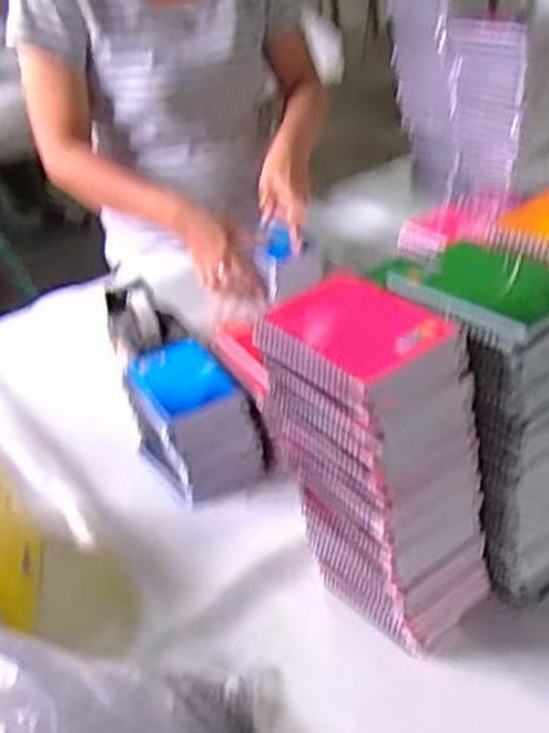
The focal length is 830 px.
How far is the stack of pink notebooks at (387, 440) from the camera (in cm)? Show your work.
Opposite edges: (350, 273), (415, 651)
Real size ≈ 29.2 cm
Size in pixels = √((415 - 350)² + (651 - 273)²) = 384 px
Distance = focal length × real size / size in pixels = 830 × 29.2 / 384 = 63.1 cm
